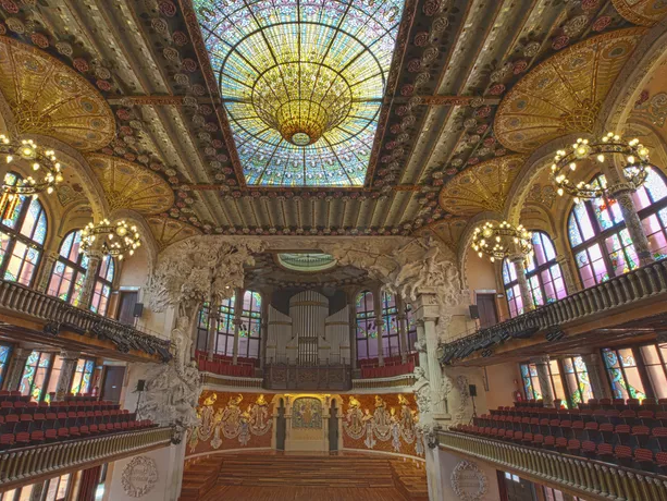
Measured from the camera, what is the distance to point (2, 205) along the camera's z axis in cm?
1016

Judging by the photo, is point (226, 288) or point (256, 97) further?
point (226, 288)

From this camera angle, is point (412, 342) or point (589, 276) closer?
point (589, 276)

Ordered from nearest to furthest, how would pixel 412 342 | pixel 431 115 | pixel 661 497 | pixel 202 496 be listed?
1. pixel 661 497
2. pixel 431 115
3. pixel 202 496
4. pixel 412 342

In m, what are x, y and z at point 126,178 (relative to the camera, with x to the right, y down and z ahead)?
(-7.84, -2.73, 13.71)

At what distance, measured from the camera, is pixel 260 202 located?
54.0 feet

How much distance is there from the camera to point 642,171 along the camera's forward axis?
9.07 meters

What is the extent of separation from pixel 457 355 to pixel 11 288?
581 inches

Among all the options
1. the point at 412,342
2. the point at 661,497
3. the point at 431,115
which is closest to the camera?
the point at 661,497

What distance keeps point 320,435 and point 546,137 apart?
21020mm

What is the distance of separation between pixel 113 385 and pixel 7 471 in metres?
10.5

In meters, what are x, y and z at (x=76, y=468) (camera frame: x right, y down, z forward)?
(-6.84, 5.80, 9.56)

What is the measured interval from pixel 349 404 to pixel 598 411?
1674cm

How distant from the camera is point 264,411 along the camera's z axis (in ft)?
80.8

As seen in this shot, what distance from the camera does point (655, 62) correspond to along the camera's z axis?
881cm

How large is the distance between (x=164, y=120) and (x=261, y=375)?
1842 centimetres

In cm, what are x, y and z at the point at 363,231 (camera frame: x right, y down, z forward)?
(147, -96, 1905)

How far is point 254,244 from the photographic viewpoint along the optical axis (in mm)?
18998

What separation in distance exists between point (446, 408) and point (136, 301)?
15.6 metres

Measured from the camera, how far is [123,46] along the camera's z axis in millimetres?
8428

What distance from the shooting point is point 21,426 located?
8762mm

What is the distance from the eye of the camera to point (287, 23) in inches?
356

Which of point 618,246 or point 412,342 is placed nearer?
point 618,246
